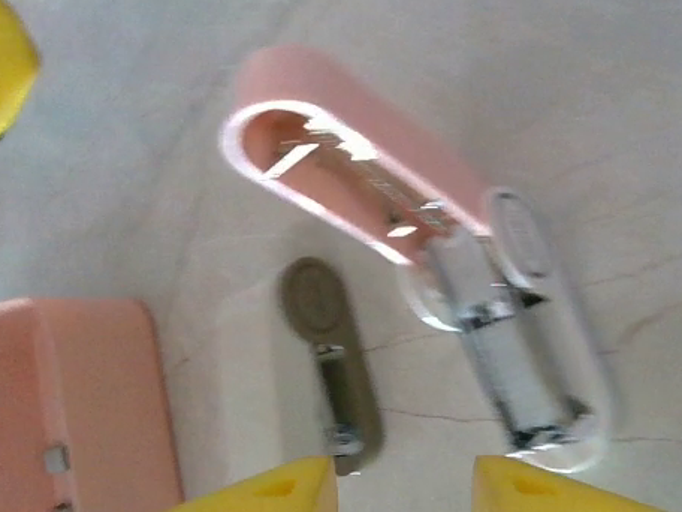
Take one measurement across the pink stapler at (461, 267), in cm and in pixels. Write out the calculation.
Actual size ≈ 10.8 cm
Endpoints: (255, 54), (611, 422)
Apparent size = √((611 − 255)² + (422 − 54)²) = 512 px
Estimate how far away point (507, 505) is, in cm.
7.2
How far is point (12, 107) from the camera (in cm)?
12.4
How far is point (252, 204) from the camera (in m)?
0.20
